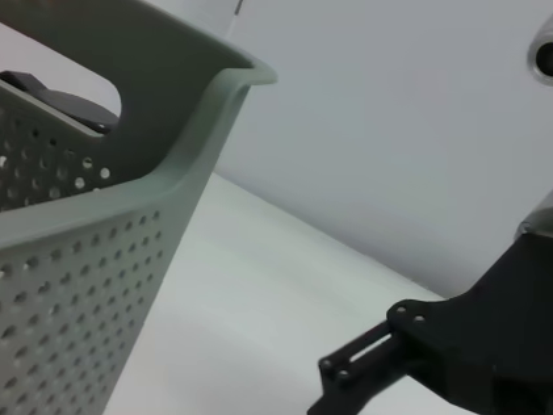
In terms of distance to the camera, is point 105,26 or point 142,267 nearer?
point 142,267

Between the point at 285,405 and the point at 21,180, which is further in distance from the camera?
the point at 285,405

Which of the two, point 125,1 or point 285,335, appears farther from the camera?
point 285,335

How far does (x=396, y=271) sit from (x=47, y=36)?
0.56m

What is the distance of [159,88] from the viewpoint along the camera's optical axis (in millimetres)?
338

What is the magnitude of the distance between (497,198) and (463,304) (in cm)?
48.2

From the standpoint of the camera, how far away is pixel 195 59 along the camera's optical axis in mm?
330

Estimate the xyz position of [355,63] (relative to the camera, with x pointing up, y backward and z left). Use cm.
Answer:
(14.6, -81.4, -8.0)

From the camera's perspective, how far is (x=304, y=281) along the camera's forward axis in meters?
0.69

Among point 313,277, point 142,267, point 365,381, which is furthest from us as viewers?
point 313,277

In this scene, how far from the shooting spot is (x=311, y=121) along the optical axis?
83.7cm

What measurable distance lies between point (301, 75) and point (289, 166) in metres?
0.10

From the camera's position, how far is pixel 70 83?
2.155 ft

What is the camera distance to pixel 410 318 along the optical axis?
13.52 inches

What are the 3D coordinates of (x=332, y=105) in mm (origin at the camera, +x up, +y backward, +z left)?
(105, -828, -58)

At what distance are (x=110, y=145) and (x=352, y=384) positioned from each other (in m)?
0.15

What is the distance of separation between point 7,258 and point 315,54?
66.8cm

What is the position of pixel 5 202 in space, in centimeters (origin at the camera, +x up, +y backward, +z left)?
(0.2, -37.6, 12.7)

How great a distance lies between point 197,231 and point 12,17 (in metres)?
0.35

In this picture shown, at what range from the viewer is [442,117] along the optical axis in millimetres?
803

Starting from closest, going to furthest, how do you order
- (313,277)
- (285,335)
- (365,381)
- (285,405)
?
(365,381) → (285,405) → (285,335) → (313,277)

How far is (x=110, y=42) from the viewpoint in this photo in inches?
13.54

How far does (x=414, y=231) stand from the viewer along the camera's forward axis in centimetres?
83.4
